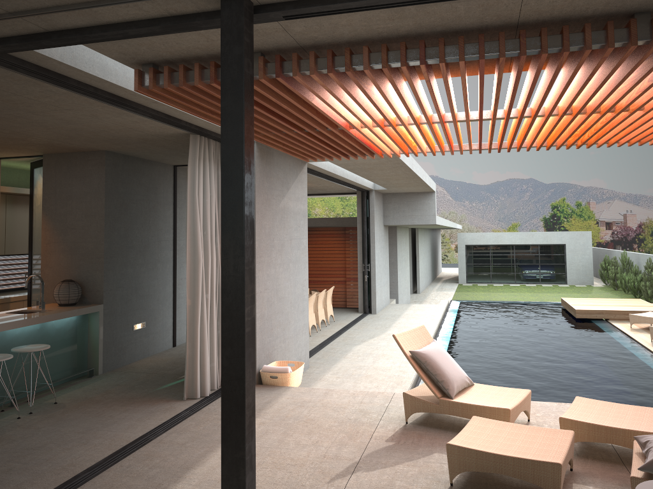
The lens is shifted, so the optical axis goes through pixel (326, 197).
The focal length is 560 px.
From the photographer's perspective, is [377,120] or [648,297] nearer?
[377,120]

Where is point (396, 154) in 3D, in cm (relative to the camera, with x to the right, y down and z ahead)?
(86, -53, 695)

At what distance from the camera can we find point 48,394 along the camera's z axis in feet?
21.1

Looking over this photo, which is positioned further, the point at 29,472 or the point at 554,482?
the point at 29,472

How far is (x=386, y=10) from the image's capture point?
9.70 feet

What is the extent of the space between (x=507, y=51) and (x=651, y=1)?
2.40 ft

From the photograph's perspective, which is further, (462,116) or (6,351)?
(6,351)

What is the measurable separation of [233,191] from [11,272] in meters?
8.46

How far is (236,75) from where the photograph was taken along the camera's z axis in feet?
8.89

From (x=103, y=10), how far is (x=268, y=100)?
154 cm

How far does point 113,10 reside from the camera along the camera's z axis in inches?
114

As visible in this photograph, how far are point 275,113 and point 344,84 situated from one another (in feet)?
3.64

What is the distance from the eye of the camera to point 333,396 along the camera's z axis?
6.27m

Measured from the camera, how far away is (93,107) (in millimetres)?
5085

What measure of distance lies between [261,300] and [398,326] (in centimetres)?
645

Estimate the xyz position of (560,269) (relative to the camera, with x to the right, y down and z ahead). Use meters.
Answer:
(12.32, 3.82, 29.70)

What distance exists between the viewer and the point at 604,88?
4.15m

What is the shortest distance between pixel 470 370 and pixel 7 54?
746 centimetres

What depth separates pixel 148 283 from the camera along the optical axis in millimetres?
8446

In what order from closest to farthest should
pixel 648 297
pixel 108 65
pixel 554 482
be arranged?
pixel 554 482, pixel 108 65, pixel 648 297

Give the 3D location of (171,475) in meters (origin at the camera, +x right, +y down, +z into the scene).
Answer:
(-1.17, 2.10, 4.24)

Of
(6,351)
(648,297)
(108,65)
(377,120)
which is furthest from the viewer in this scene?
(648,297)

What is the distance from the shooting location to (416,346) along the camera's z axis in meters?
5.61
